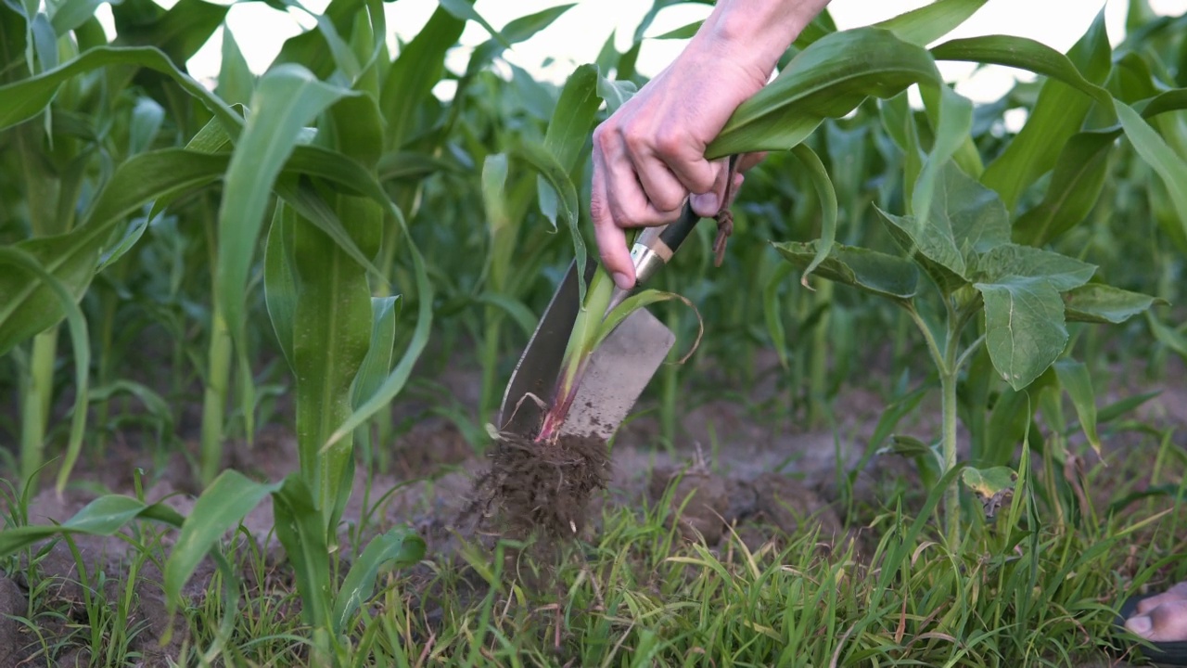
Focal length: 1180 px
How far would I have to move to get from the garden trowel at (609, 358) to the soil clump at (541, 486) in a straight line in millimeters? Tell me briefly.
I'd say 103 mm.
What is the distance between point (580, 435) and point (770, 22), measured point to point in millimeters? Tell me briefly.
I'd say 270 mm.
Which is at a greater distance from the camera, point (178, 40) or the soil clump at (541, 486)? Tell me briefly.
Point (178, 40) is more distant.
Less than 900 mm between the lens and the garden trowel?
Yep.
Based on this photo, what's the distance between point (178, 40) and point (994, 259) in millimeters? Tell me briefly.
Around 645 mm.
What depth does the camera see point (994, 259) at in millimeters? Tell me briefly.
Looks like 742 mm.
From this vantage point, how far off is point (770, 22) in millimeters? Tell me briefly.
Close to 648 mm.
